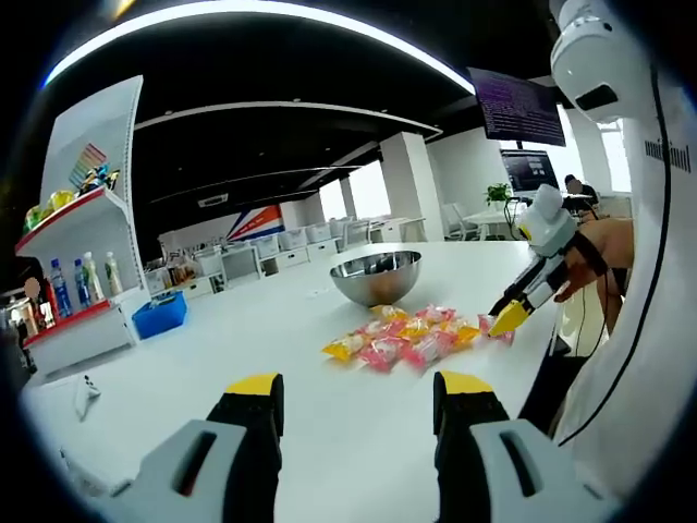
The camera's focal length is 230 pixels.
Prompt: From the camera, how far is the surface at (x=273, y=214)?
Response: 605 centimetres

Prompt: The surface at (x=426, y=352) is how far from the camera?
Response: 26 centimetres

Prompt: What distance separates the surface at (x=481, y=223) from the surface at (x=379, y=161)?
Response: 347 centimetres

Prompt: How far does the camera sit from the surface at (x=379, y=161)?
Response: 494 centimetres

